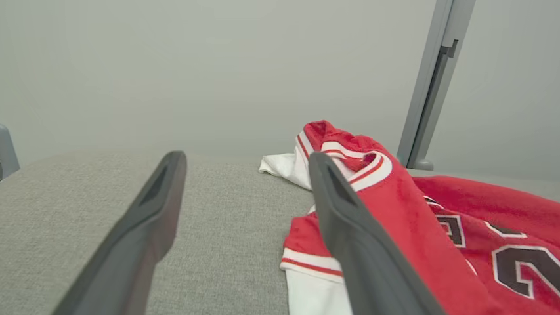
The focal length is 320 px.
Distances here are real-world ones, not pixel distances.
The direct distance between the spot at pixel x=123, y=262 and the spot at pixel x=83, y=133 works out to 0.801 m.
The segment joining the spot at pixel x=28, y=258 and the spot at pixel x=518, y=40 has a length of 0.810 m.
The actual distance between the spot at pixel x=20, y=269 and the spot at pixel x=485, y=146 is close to 0.815 m.
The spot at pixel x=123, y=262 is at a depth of 0.067 m.
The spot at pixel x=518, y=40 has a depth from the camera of 0.613 m.
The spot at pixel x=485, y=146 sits 0.719 m from the camera.
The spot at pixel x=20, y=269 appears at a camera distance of 0.240 m.
